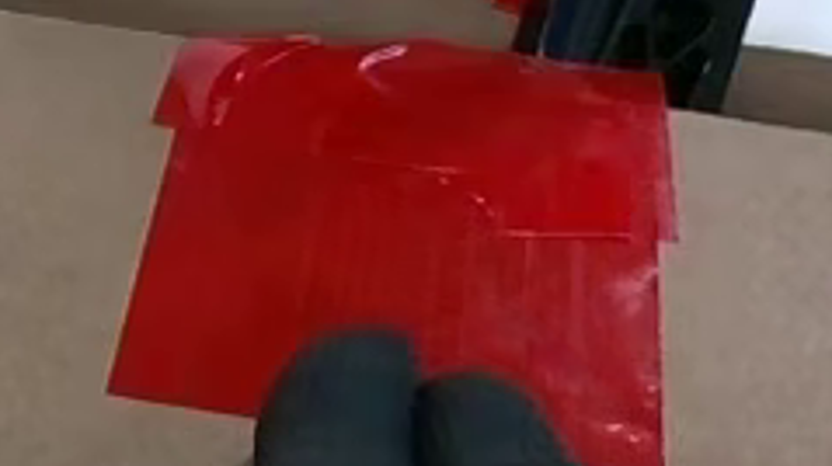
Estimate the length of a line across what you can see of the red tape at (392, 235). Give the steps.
Real size ≈ 4.5 cm
Opposite edges: (154, 198), (660, 278)
Size in pixels = √((660 − 154)² + (278 − 198)²) = 512 px
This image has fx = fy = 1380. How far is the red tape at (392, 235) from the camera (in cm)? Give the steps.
Distance = focal length × real size / size in pixels = 1380 × 4.5 / 512 = 12.1 cm
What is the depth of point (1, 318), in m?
0.111
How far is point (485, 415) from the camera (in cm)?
9.2
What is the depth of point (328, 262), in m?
0.119
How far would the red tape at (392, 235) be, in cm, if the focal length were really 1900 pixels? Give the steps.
Distance = focal length × real size / size in pixels = 1900 × 4.5 / 512 = 16.7 cm
